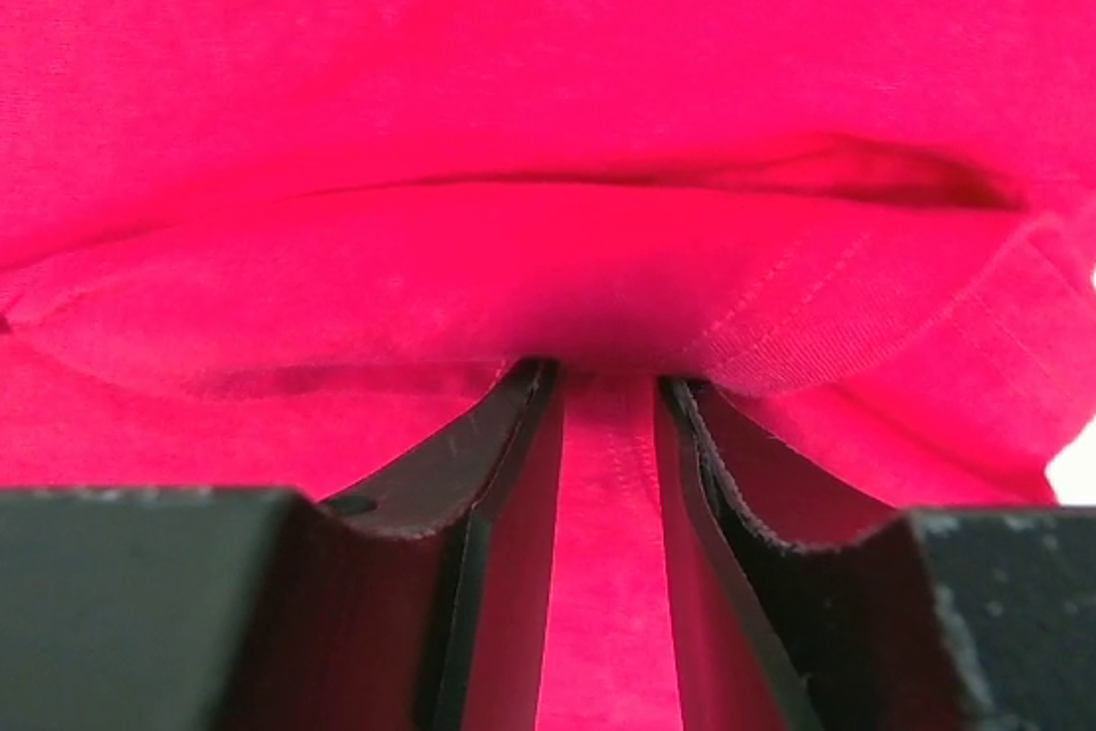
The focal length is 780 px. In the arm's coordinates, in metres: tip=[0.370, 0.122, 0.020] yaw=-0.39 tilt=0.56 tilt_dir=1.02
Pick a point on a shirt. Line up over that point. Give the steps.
Shirt: at (557, 277)
Where the gripper would land: (605, 362)
Error right in the image ≈ -0.009 m
Error up in the image ≈ 0.018 m
Image right, in the arm's axes = (cos(yaw), sin(yaw)) = (cos(-0.39), sin(-0.39)) = (0.925, -0.380)
Image up, in the arm's axes = (-sin(yaw), cos(yaw)) = (0.380, 0.925)
Move = error right · image right + error up · image up = -0.009 · (0.925, -0.380) + 0.018 · (0.380, 0.925) = (-0.001, 0.020) m
Target = tip + move = (0.370, 0.122) + (-0.001, 0.020) = (0.369, 0.142) m
Length of the move = √((-0.001)² + 0.020²) = 0.02002 m
Lined up before moving (within 0.02 m)? 0.02002 ≥ 0.02, so no
